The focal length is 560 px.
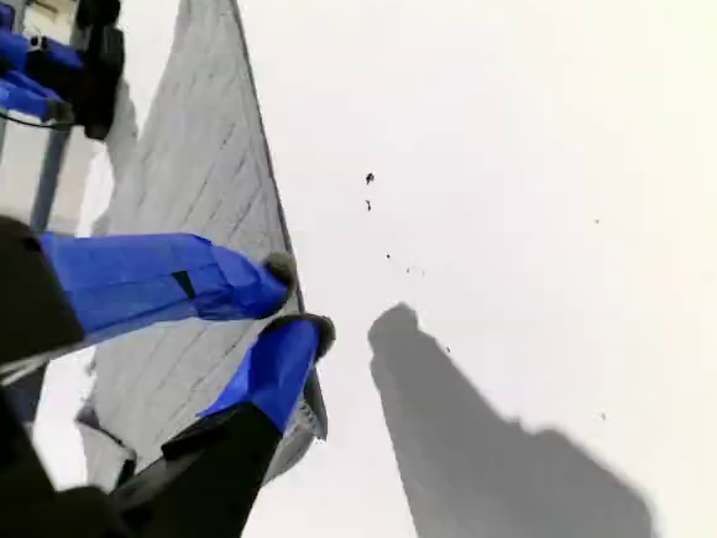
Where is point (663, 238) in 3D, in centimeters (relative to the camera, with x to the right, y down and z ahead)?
(5.2, -0.5, 9.6)

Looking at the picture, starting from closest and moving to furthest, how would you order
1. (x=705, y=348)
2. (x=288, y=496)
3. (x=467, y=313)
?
(x=705, y=348), (x=467, y=313), (x=288, y=496)

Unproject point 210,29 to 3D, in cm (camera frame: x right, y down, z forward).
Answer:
(-7.9, -12.8, 30.0)

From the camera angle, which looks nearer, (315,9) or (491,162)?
(491,162)

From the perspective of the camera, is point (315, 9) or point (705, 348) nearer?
point (705, 348)

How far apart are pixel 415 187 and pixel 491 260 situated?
3.3 centimetres

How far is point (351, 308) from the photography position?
163mm

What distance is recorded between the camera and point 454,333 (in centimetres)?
13.0

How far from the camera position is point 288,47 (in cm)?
22.1

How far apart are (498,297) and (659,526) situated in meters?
0.050

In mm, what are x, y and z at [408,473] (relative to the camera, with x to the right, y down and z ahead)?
(12, 49, 136)

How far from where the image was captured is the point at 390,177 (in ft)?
0.514

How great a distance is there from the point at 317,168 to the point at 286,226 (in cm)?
2.6

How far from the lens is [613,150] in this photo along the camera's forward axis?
106 mm

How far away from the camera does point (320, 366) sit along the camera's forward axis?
172mm

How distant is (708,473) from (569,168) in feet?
0.193

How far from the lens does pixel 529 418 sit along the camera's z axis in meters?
0.111

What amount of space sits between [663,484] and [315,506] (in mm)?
102

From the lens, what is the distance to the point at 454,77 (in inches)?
5.59

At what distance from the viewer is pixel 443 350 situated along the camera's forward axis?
0.132 metres

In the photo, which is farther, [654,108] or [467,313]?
[467,313]

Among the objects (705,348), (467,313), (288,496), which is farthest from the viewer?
(288,496)

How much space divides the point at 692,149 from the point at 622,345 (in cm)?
3.5
